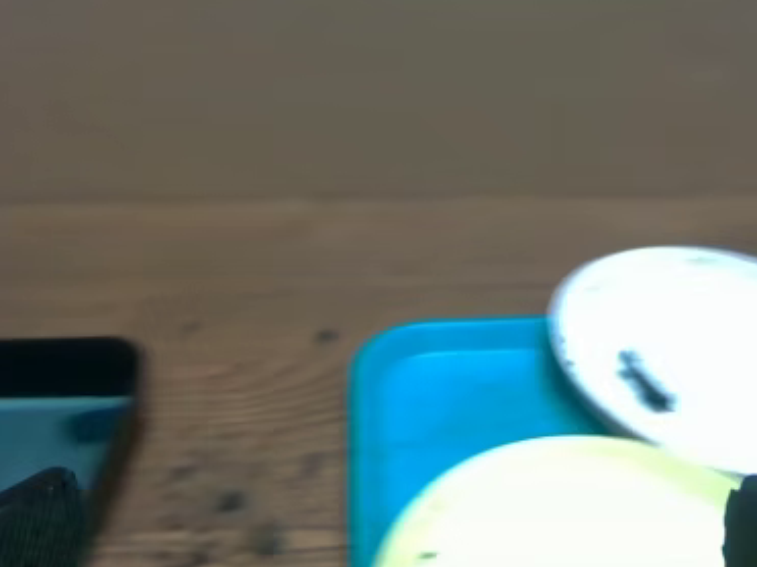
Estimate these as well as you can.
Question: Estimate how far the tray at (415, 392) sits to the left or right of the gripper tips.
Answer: right 0.2 inches

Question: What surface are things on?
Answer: A brown wooden tabletop

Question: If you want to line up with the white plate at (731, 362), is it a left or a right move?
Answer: right

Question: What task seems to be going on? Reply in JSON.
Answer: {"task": "handling or sorting dishes"}

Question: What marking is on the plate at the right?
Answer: It has a dark, blurry mark on its white surface.

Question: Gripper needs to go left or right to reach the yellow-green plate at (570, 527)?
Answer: right

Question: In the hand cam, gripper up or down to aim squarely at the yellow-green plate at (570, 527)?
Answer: down

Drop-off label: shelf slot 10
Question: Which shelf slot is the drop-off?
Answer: The drop-off is shelf slot 10.

